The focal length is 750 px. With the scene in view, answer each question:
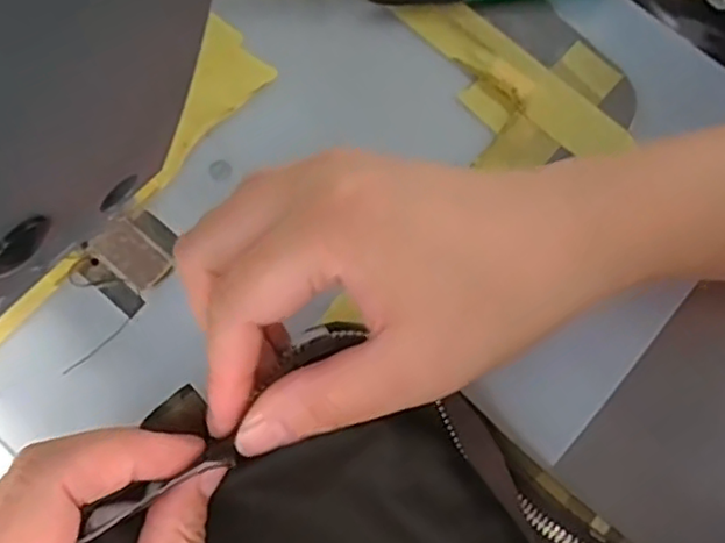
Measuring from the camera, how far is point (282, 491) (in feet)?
0.78

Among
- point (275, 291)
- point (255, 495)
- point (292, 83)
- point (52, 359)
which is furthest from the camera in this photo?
point (292, 83)

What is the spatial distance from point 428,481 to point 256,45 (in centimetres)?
18.6

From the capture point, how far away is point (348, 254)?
0.632ft

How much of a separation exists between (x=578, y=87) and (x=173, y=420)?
21.4 centimetres

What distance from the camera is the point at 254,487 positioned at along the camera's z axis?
0.23 meters

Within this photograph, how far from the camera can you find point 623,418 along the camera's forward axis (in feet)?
1.38

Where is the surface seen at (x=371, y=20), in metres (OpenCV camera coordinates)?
(0.003, -0.106, 0.318)

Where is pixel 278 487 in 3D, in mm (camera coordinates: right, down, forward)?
(-27, 68, 236)

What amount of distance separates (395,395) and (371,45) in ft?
0.56

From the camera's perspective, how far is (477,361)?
0.20 meters

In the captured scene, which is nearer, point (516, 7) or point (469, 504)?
point (469, 504)

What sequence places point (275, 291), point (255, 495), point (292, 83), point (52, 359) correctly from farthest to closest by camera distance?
point (292, 83), point (52, 359), point (255, 495), point (275, 291)

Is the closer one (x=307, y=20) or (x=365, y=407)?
(x=365, y=407)

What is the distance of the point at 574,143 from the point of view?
1.013 feet

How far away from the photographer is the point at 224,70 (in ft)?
0.99

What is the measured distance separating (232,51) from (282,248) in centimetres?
14.6

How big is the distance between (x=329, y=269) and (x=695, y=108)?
9.03 inches

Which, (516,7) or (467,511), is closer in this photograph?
(467,511)

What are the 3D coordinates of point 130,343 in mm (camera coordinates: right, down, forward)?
(-84, 26, 271)

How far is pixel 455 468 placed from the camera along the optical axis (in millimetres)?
249

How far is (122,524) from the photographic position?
0.678 ft

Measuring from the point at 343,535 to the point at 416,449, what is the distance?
3.6cm
